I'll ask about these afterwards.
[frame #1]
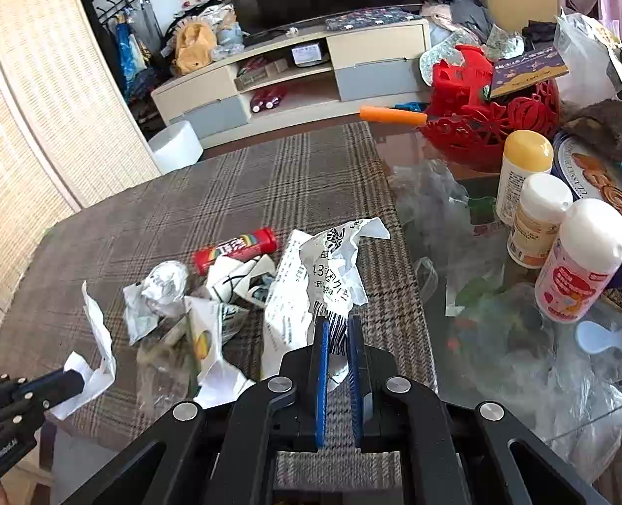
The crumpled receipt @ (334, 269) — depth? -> 136 millimetres
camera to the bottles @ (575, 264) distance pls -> 152 millimetres
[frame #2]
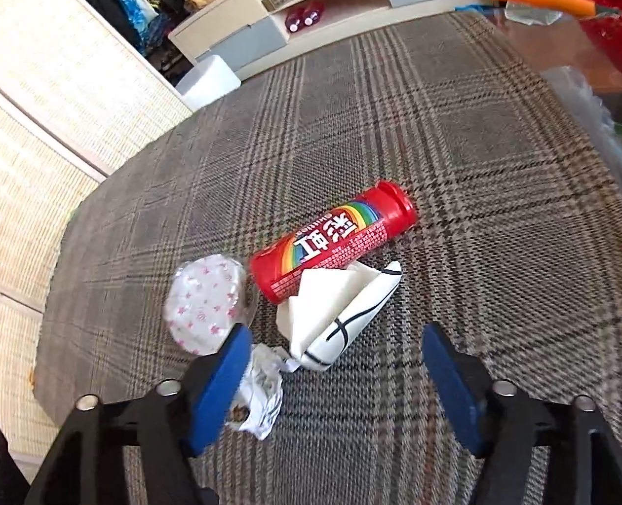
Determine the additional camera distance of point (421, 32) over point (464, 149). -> 82 millimetres
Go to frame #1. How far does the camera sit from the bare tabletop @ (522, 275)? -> 279 millimetres
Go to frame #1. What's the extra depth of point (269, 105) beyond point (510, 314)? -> 1246 millimetres
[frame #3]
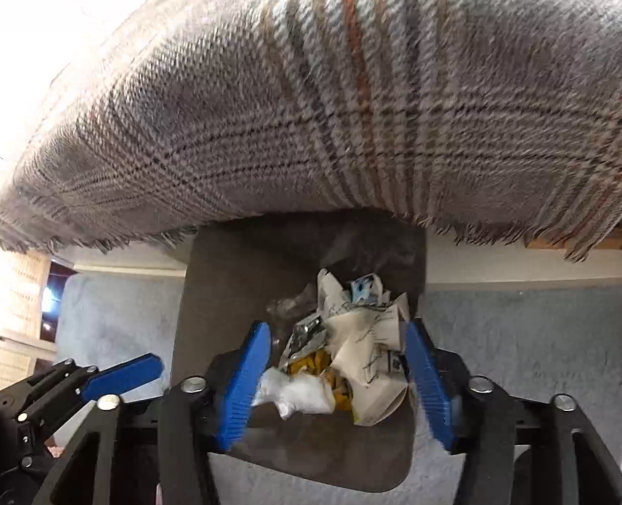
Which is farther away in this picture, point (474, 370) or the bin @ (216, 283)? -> Point (474, 370)
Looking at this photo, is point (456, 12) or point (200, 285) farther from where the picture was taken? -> Point (200, 285)
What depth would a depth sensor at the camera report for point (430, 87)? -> 79 millimetres
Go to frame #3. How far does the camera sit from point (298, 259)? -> 346 millimetres
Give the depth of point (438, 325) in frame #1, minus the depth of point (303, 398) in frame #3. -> 46 millimetres
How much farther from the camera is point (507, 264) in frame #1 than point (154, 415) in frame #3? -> 255 millimetres
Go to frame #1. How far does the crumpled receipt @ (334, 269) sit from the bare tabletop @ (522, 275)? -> 266 millimetres
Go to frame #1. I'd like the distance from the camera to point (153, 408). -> 250 millimetres
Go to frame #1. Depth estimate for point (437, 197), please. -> 460 millimetres
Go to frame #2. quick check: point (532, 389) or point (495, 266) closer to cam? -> Point (532, 389)
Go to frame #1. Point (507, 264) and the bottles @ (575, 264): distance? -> 183 millimetres
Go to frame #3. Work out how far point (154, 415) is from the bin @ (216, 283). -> 202 millimetres
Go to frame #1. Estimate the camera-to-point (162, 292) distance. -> 288 millimetres
